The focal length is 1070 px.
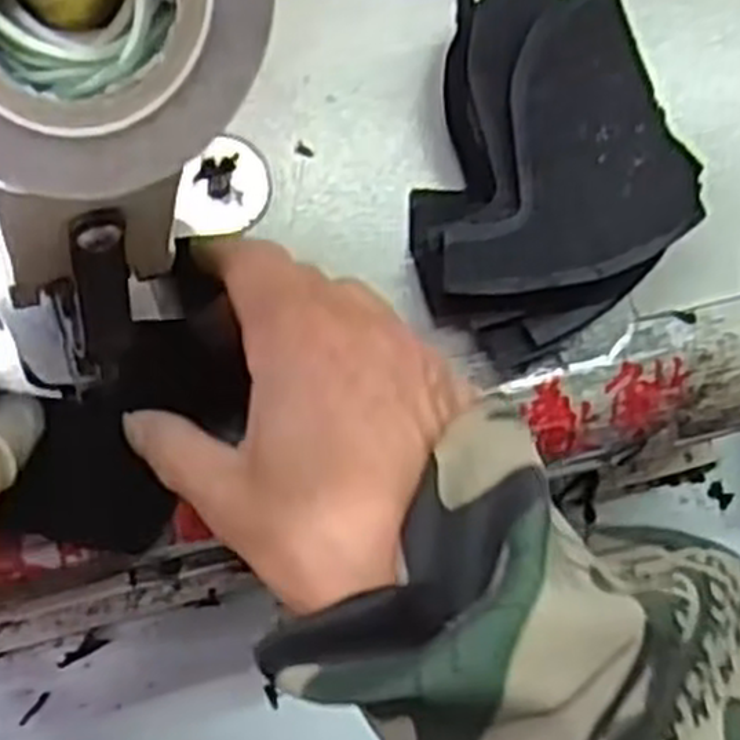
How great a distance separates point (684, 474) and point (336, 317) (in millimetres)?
310

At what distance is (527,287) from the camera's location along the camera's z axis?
0.36m

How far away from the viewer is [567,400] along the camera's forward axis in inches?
15.26

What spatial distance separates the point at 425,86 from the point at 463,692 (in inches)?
9.02

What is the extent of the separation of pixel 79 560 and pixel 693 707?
0.625ft

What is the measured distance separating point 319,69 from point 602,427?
161 millimetres

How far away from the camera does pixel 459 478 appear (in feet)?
0.90

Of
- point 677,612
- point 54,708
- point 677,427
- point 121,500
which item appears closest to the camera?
point 677,612

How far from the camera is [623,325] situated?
395 mm

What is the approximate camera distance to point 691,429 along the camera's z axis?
0.41 metres

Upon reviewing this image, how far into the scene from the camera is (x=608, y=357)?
1.284 ft

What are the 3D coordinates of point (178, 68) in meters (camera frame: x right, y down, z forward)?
(-0.029, -0.044, 0.163)

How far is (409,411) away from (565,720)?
0.09 m

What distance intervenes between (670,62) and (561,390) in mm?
131

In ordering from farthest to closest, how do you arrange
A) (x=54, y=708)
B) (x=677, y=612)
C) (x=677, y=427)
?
(x=54, y=708), (x=677, y=427), (x=677, y=612)

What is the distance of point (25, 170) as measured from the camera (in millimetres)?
162

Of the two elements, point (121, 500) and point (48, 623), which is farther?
point (48, 623)

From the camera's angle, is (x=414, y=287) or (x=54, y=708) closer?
(x=414, y=287)

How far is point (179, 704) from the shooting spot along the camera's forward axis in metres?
0.47

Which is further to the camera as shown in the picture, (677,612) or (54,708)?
(54,708)

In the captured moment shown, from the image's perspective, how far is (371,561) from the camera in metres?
0.27

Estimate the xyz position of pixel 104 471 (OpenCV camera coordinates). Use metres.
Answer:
(-0.086, 0.033, 0.340)

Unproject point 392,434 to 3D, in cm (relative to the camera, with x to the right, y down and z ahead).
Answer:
(0.5, 1.7, 28.2)
